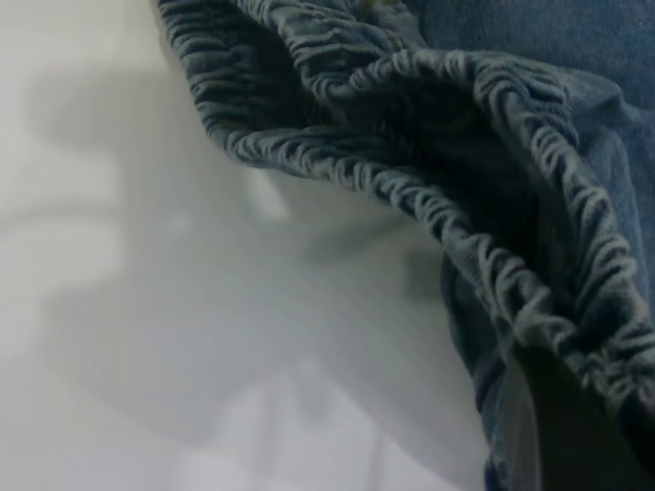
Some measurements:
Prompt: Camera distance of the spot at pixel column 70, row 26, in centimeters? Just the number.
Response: 29.9

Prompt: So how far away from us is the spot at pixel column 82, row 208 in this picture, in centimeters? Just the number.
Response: 29.7

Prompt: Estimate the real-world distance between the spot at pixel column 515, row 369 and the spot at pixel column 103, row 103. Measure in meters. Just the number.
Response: 0.249

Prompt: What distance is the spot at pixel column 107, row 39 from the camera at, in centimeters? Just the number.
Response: 30.0

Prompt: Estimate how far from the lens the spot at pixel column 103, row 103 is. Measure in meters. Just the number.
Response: 0.299

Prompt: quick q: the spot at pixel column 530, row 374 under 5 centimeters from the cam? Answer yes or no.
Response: No

